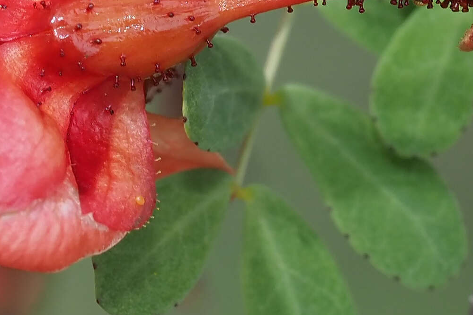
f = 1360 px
<question>What's the camera's distance to the green leaflet at [377, 190], in centimetres?</question>
<answer>Approximately 6.5 cm</answer>
<question>Give your best guess for how wide the green leaflet at [377, 190] is. I need it in centimetres.</question>
<answer>Approximately 0.5 cm</answer>
<question>how long the green leaflet at [377, 190] in real life
I need it in centimetres.</question>
<answer>Approximately 1.2 cm</answer>
